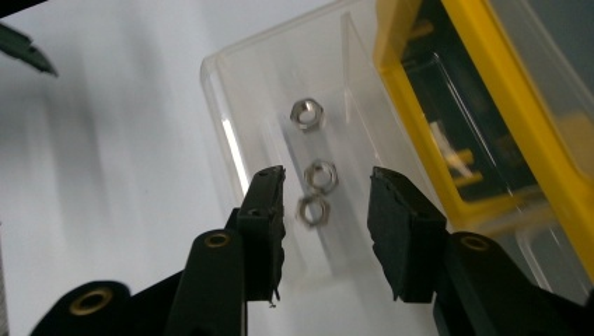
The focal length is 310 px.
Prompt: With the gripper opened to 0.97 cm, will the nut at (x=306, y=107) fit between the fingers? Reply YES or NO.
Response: NO

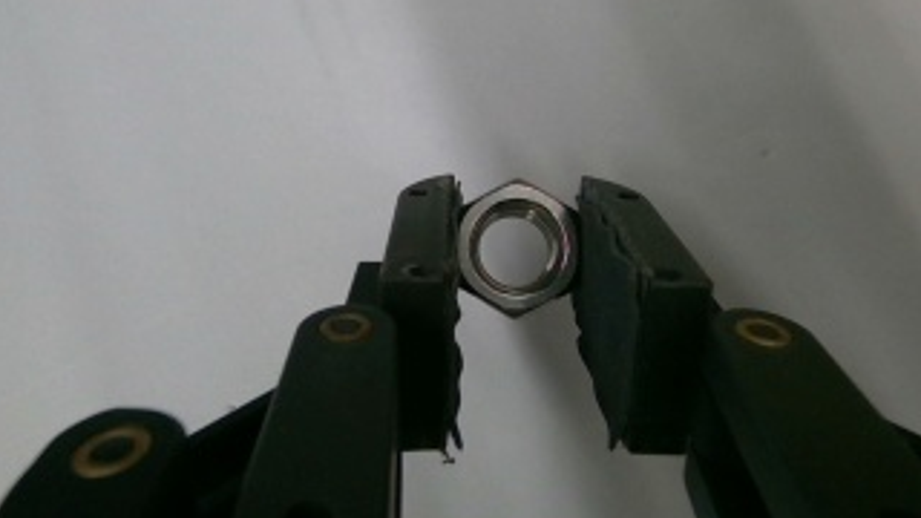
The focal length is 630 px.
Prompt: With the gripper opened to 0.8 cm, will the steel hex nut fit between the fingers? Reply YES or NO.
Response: NO

